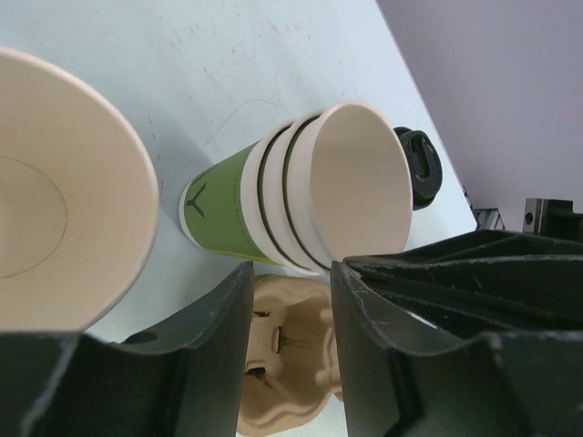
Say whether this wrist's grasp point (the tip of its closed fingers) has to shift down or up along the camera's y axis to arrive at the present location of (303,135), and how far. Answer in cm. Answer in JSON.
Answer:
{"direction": "up", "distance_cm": 5.6}

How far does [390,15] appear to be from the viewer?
1.674 feet

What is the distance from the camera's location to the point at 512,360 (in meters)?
0.032

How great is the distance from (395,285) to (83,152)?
0.467 ft

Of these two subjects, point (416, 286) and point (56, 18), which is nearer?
point (416, 286)

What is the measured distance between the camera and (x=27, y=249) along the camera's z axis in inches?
7.72

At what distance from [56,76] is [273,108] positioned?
0.748 ft

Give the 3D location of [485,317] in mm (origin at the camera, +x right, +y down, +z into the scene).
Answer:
(70, 35, 130)

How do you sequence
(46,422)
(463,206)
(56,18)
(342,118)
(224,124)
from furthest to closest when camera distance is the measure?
(463,206), (224,124), (56,18), (342,118), (46,422)

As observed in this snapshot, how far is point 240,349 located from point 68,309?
0.062m

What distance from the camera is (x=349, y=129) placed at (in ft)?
0.647

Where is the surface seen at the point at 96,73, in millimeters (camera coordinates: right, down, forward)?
(-126, -94, 223)

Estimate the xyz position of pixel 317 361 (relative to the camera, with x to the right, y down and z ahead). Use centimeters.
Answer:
(1.8, 11.0, 27.8)

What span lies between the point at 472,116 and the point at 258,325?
49.0cm

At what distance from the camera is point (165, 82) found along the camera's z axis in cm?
25.3

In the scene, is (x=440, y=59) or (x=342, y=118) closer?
(x=342, y=118)

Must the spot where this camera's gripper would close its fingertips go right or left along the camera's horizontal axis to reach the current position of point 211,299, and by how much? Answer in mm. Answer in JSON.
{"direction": "left", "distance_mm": 21}

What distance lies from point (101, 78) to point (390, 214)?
201 mm

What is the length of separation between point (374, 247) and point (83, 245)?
15.1 centimetres

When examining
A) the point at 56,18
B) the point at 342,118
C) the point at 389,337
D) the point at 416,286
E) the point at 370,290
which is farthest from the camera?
the point at 56,18

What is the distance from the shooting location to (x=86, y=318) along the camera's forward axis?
11.0 centimetres

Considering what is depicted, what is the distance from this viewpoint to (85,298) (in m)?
0.123

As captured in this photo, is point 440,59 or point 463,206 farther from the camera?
point 463,206

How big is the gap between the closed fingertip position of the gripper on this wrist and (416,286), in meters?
0.054

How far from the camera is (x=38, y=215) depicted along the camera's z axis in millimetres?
194

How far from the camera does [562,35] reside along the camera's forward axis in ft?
1.421

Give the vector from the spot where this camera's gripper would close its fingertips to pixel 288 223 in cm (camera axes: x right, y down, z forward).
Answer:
(-0.1, -1.7, 1.3)
